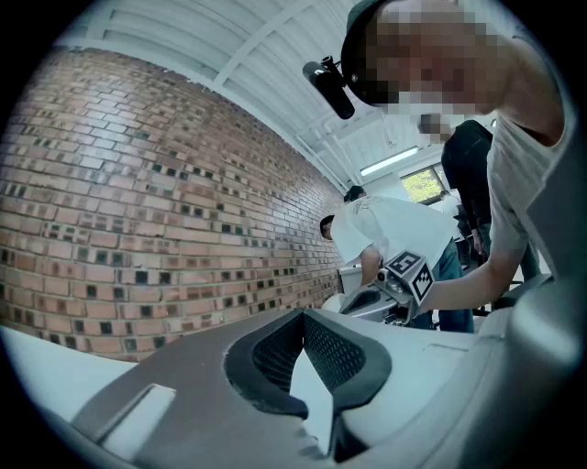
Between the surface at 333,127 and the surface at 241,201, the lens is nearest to the surface at 241,201.
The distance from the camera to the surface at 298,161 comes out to 1.77 m.
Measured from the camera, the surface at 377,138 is 2.15 m away.
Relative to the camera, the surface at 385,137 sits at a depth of 2.11 m.
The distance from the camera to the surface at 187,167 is 0.59 m.
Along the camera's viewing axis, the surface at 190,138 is 0.62 m out.
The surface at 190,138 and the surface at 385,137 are 3.13 m apart.
